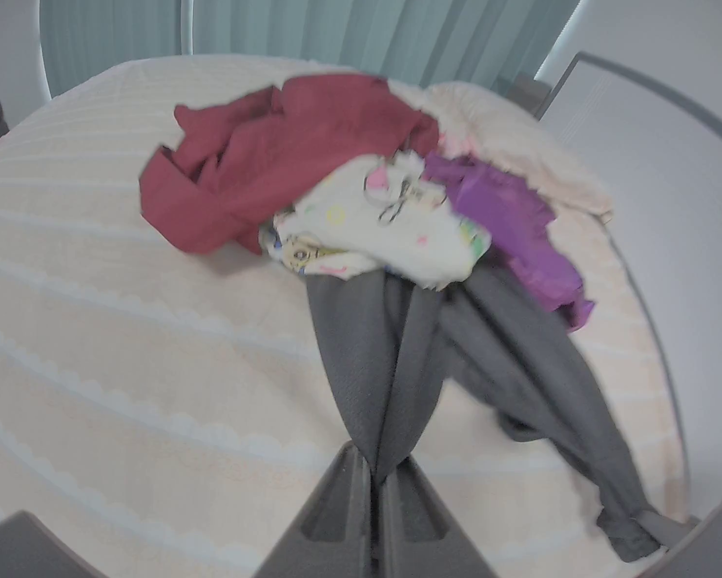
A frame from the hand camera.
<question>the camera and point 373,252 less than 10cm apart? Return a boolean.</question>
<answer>false</answer>
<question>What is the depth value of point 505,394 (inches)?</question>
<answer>about 6.5in</answer>
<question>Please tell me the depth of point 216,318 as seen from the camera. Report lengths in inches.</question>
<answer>about 7.2in</answer>
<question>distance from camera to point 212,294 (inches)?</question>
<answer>about 7.7in</answer>
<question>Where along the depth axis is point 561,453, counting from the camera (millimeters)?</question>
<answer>about 174mm</answer>
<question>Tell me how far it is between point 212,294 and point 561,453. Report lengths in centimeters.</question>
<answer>about 35.8cm</answer>
